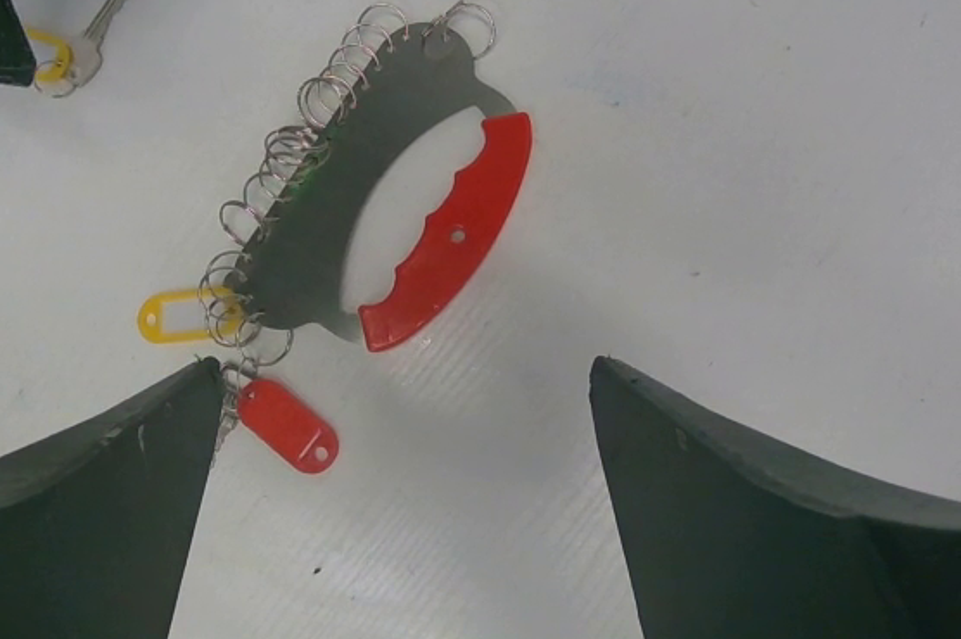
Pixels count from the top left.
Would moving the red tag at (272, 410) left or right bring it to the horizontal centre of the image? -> right
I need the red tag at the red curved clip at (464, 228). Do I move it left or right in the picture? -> right
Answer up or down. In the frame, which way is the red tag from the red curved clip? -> down
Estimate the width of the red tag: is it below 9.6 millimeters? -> No.
